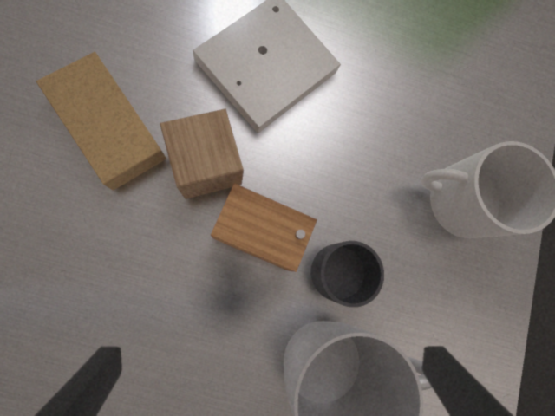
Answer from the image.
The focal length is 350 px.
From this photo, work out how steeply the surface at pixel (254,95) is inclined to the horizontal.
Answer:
0 degrees
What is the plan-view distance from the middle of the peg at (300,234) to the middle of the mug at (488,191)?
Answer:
19.4 cm
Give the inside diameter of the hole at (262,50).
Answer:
1.0 cm
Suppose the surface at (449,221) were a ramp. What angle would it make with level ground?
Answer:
89 degrees
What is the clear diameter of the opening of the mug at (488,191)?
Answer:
7.6 cm
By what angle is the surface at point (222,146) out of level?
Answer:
0 degrees
